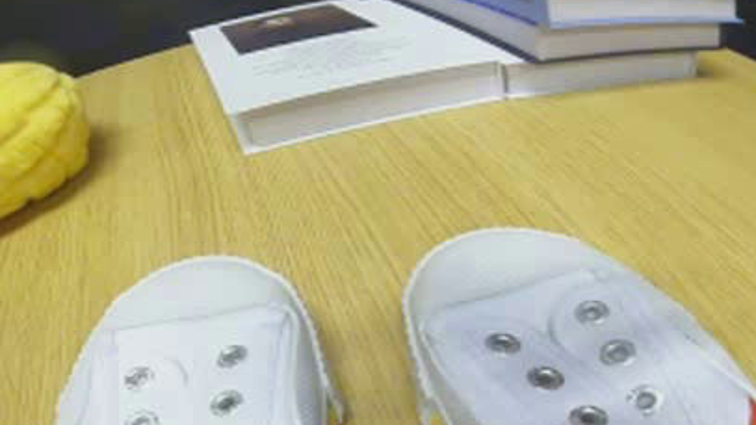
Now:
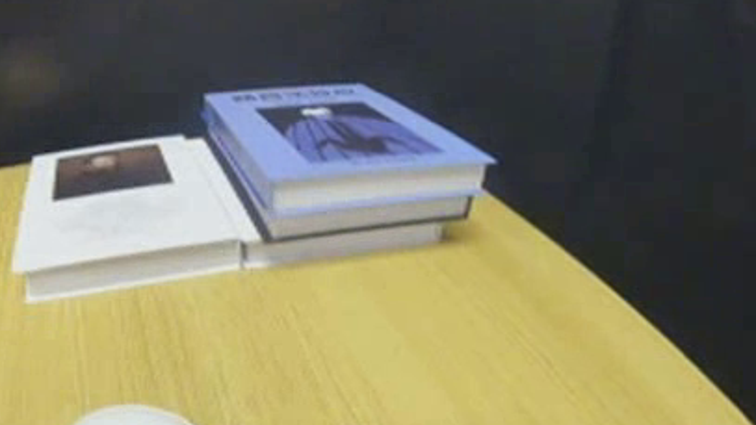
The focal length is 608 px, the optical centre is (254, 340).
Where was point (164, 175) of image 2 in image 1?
[362, 22]
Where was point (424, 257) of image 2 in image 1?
[692, 89]
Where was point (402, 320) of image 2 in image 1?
[709, 143]
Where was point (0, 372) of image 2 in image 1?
[245, 234]
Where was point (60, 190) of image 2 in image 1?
[242, 46]
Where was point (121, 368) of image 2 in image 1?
[416, 209]
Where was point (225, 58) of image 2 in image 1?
out of view
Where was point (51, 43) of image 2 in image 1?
out of view
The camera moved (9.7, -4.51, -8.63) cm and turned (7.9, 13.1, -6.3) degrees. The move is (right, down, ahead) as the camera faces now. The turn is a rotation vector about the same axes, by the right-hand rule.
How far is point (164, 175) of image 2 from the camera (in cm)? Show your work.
Same point in image 1: (362, 22)
Lens distortion: too large to triangulate
Depth by eye ≈ 53.4 cm
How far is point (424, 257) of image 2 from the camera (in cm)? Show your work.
Same point in image 1: (692, 89)
Lens distortion: too large to triangulate
Depth by eye ≈ 45.9 cm
